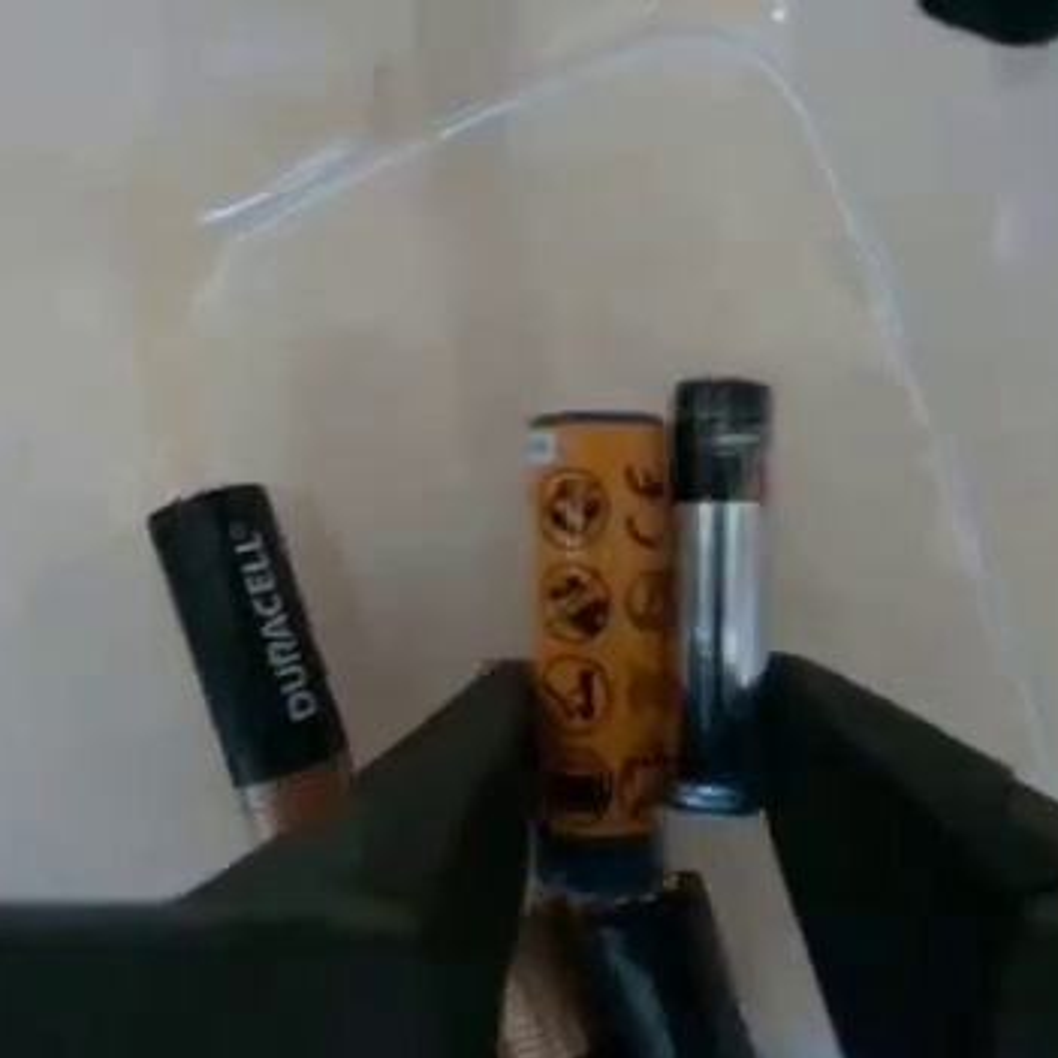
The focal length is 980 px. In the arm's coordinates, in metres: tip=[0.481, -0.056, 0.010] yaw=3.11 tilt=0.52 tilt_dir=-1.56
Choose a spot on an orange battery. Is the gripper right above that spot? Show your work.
Orange battery: at (592, 652)
Spot straight below the gripper: (657, 708)
Offset right in the picture: about -0.007 m
Offset up in the picture: about 0.005 m
Picture right, in the arm's axes = (cos(yaw), sin(yaw)) = (cos(3.11), sin(3.11)) = (-1.000, 0.032)
Picture up, in the arm's axes = (-sin(yaw), cos(yaw)) = (-0.032, -1.000)
Move = offset right * picture right + offset up * picture up = -0.007 * (-1.000, 0.032) + 0.005 * (-0.032, -1.000) = (0.007, -0.005) m
Target = tip + move = (0.481, -0.056) + (0.007, -0.005) = (0.488, -0.061) m
Length of the move = sqrt(0.007^2 + (-0.005)^2) = 0.009 m
Lined up (within 0.02 m)? 0.009 < 0.02, so yes
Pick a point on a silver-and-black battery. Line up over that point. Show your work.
Silver-and-black battery: at (718, 589)
Spot straight below the gripper: (657, 708)
Offset right in the picture: about 0.006 m
Offset up in the picture: about 0.011 m
Picture right, in the arm's axes = (cos(yaw), sin(yaw)) = (cos(3.11), sin(3.11)) = (-1.000, 0.032)
Picture up, in the arm's axes = (-sin(yaw), cos(yaw)) = (-0.032, -1.000)
Move = offset right * picture right + offset up * picture up = 0.006 * (-1.000, 0.032) + 0.011 * (-0.032, -1.000) = (-0.006, -0.011) m
Target = tip + move = (0.481, -0.056) + (-0.006, -0.011) = (0.475, -0.067) m
Length of the move = sqrt((-0.006)^2 + (-0.011)^2) = 0.013 m
Already lined up (within 0.02 m)? 0.013 < 0.02, so yes
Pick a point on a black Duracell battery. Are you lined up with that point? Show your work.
Black Duracell battery: at (257, 655)
Spot straight below the gripper: (657, 708)
Offset right in the picture: about -0.045 m
Offset up in the picture: about 0.006 m
Picture right, in the arm's axes = (cos(yaw), sin(yaw)) = (cos(3.11), sin(3.11)) = (-1.000, 0.032)
Picture up, in the arm's axes = (-sin(yaw), cos(yaw)) = (-0.032, -1.000)
Move = offset right * picture right + offset up * picture up = -0.045 * (-1.000, 0.032) + 0.006 * (-0.032, -1.000) = (0.045, -0.007) m
Target = tip + move = (0.481, -0.056) + (0.045, -0.007) = (0.526, -0.063) m
Length of the move = sqrt(0.045^2 + (-0.007)^2) = 0.046 m
Lined up (within 0.02 m)? 0.046 >= 0.02, so no
